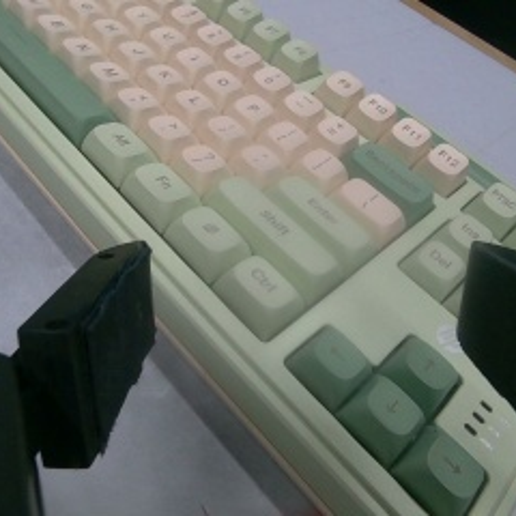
the Ctrl key at pixel (x=252, y=289) physical width (cm)	2.2
depth of the Ctrl key at pixel (x=252, y=289) (cm)	13.2
